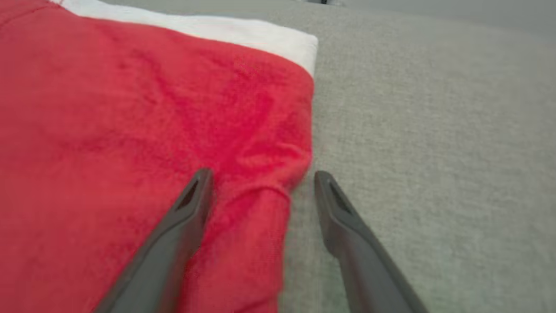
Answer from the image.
Depth comparison between the red cloth located at (88, 134) and the point at (130, 309): which is farther?
Answer:
The red cloth located at (88, 134) is more distant.
Is the camera more than 4 inches away from the point at (328, 28)? Yes or no?
Answer:
yes
For the point at (494, 18) and the point at (373, 66), how much farther from the camera is the first?
Answer:
The point at (494, 18) is 10.4 inches farther back.
I want to know how far the point at (288, 148) is from the camera.
Answer:
Estimated at 4.1 inches.
Distance, the red cloth located at (88, 134) to the point at (373, 66)?
Answer:
I get 6.1 inches.
Identify whichever of the point at (370, 58) and the point at (243, 74) lies farther from the camera.
Answer:
The point at (370, 58) lies farther out.
